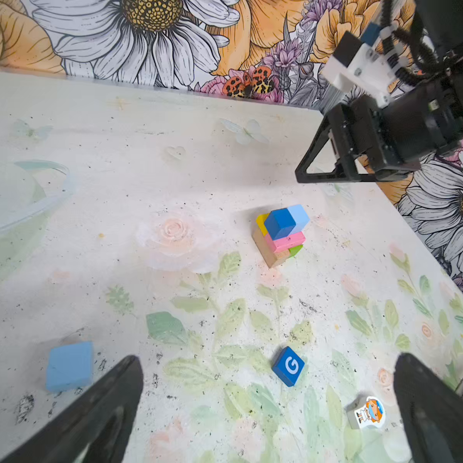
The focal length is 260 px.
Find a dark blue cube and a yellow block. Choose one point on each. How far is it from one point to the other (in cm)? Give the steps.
Dark blue cube: pixel (288, 365), depth: about 31.8 cm
Yellow block: pixel (262, 217), depth: about 40.4 cm
Offset in the image plane: about 17.4 cm
Depth offset = 40.4 - 31.8 = 8.6 cm
Total distance = sqrt(offset in the image plane^2 + depth offset^2) = sqrt(17.4^2 + 8.6^2) = 19.4 cm
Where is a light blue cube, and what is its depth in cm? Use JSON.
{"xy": [69, 372], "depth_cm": 22.2}
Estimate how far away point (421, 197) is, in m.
0.708
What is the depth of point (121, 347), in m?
0.271
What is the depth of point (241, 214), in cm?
44.5
